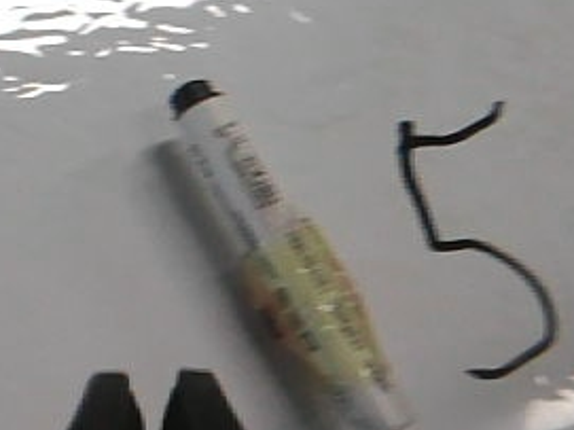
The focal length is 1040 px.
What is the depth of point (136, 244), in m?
0.290
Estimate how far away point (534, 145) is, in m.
0.332
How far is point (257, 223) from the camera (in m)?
0.279
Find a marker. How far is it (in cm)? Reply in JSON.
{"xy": [295, 282], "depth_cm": 27.3}
